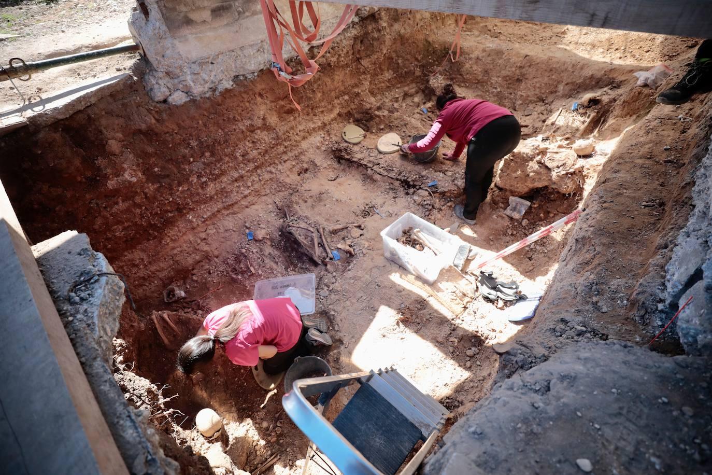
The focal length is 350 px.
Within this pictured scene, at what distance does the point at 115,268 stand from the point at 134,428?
2905 mm

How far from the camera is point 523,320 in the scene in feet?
11.8

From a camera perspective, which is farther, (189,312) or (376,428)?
(189,312)

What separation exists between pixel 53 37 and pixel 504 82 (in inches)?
274

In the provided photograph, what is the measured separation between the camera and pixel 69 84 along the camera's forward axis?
381cm

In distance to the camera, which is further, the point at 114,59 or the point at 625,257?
the point at 114,59

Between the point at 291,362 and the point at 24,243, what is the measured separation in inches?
92.9

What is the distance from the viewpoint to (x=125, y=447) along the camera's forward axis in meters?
1.69

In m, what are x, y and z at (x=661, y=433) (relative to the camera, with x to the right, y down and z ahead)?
(1.23, 0.79, 1.41)

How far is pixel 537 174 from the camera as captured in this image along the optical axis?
4.50 m

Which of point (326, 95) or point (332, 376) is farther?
point (326, 95)

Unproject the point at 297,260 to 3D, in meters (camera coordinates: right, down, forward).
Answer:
(-0.77, 0.31, 4.64)

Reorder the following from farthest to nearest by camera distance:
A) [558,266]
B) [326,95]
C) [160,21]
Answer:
1. [326,95]
2. [160,21]
3. [558,266]

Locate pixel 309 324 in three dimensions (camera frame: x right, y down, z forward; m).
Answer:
(-0.50, 0.95, 3.80)

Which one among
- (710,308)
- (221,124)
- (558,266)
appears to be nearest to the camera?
(710,308)

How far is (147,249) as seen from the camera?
4.30 meters

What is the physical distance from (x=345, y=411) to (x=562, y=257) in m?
2.42

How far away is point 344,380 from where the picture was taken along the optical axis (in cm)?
248

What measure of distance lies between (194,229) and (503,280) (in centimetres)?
395

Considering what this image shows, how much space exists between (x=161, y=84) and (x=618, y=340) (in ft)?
16.2

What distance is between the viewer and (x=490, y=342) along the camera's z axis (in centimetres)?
354

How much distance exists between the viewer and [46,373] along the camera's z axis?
1623 mm

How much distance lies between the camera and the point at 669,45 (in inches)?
209
